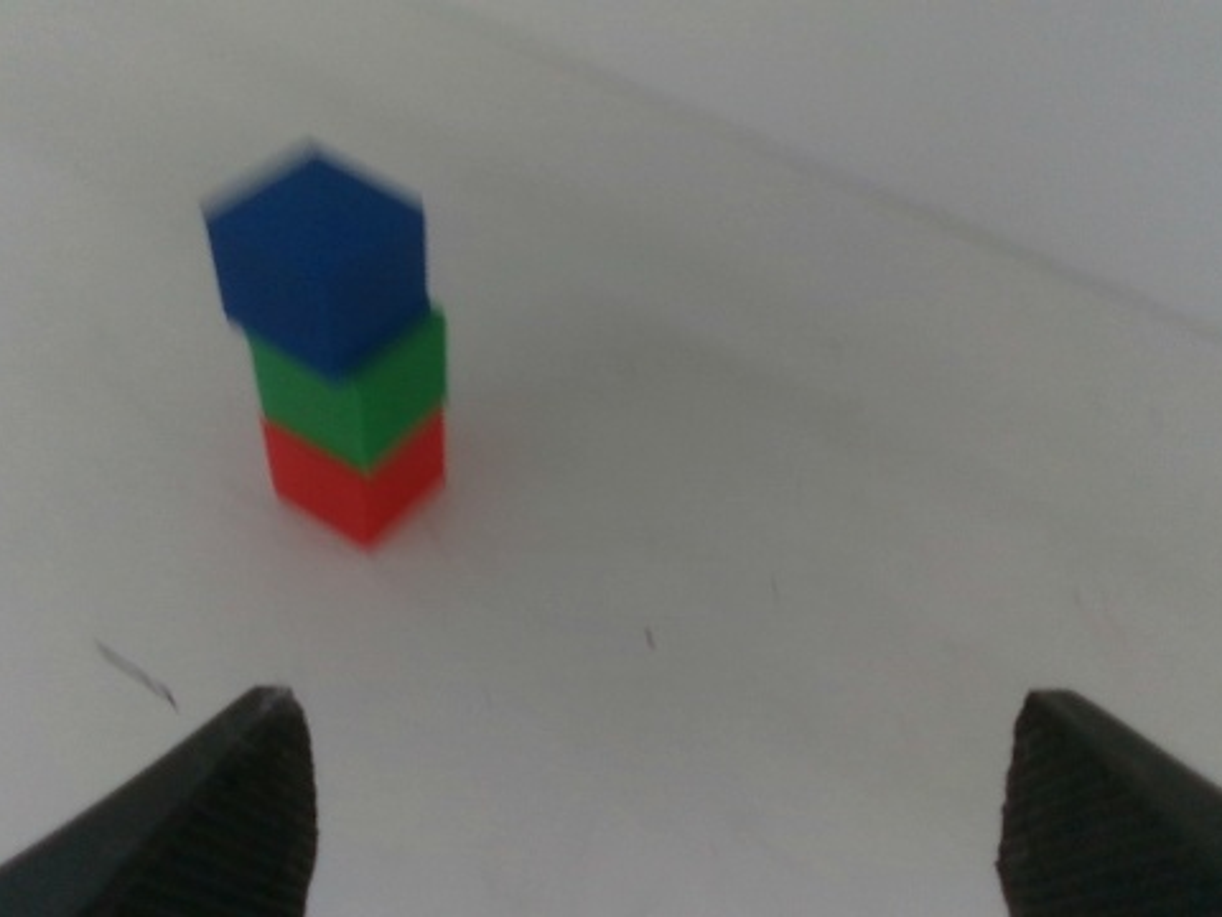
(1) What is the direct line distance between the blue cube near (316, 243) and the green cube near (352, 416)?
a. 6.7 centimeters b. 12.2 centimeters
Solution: a
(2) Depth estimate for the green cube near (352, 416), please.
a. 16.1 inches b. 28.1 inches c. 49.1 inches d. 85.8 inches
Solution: a
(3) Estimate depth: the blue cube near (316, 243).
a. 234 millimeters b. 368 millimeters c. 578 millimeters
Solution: b
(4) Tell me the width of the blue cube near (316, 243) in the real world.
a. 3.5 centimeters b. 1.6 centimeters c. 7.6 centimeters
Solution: c
